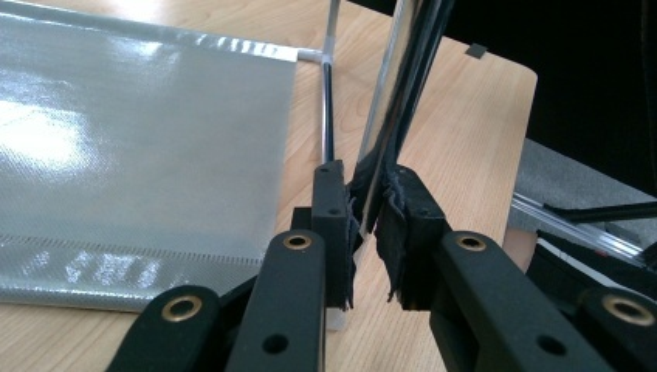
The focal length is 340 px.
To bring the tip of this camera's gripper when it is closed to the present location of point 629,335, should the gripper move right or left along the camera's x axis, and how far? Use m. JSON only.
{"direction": "right", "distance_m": 0.037}

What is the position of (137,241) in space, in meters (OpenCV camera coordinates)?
(-0.091, 0.026, 0.159)

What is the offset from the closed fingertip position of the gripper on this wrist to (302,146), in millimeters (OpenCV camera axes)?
(-27, -29, 120)

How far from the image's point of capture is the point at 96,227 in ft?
0.525

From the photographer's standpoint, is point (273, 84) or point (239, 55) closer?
point (273, 84)

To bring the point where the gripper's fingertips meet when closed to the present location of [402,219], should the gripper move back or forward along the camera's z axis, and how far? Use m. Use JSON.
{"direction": "back", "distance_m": 0.031}

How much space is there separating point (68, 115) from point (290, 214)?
0.517ft

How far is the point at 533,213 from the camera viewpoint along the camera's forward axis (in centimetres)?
126.1

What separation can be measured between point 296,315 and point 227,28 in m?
0.363

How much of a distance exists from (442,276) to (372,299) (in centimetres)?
9.1

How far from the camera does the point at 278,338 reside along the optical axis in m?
0.051

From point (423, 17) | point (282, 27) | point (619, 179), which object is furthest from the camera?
point (619, 179)

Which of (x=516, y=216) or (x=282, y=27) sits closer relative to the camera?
(x=282, y=27)

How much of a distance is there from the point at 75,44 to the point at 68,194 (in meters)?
0.176

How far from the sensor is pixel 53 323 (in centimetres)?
12.8

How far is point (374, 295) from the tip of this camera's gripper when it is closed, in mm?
72

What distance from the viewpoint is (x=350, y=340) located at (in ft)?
0.472

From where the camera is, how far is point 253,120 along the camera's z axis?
0.243m

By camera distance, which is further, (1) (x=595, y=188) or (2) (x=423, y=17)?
(1) (x=595, y=188)

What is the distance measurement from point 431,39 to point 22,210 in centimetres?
19.4

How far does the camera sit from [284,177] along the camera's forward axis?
20.7 centimetres

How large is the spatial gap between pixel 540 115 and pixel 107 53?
1243 millimetres

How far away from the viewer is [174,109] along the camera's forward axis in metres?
0.235

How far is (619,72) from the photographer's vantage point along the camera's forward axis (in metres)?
0.957

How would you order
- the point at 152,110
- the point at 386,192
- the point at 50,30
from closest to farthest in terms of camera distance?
the point at 386,192
the point at 152,110
the point at 50,30

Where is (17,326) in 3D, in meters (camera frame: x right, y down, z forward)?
(-0.116, 0.052, 0.125)

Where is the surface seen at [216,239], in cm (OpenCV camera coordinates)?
(-5.6, 2.6, 16.7)
